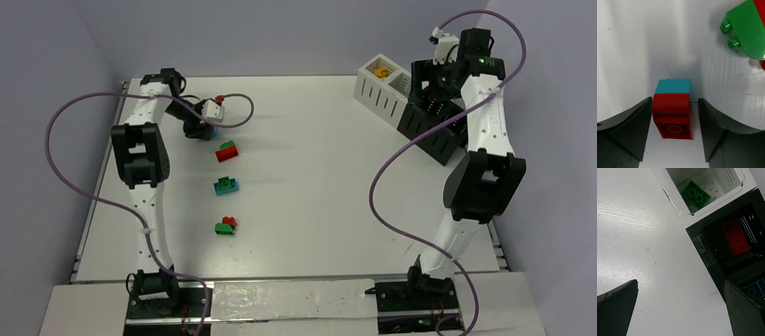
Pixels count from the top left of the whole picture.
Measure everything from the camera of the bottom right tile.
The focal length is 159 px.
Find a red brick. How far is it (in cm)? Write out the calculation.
Location: (734, 236)
Opposite edges: (729, 221), (741, 253)
Apparent size = √((741 - 729)² + (253 - 221)²) = 34 px
Actual size ≈ 6.3 cm
Distance = focal length × actual size / apparent size = 159 × 6.3 / 34 = 29.5 cm
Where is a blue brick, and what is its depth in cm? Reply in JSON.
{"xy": [757, 287], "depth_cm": 28.5}
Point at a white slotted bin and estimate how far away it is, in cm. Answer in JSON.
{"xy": [719, 200], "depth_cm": 20.5}
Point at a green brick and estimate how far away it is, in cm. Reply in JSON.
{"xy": [695, 194], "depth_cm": 28.4}
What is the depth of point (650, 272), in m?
0.365
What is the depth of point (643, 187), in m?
0.335
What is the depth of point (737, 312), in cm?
11.0
